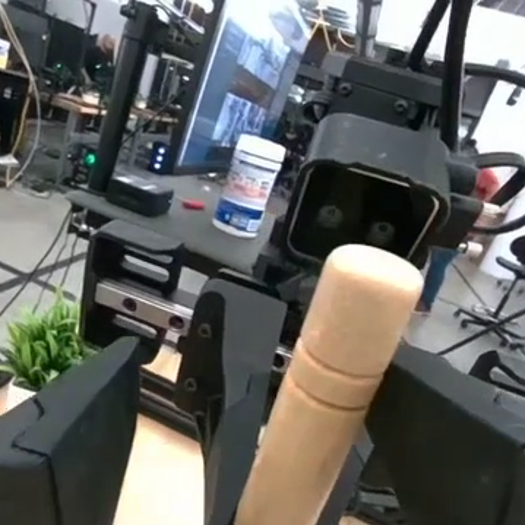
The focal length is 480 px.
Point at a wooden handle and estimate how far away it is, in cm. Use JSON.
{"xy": [367, 290], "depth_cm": 7.8}
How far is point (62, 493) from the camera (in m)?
0.063
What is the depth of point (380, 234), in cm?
16.8
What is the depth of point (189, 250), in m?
0.913
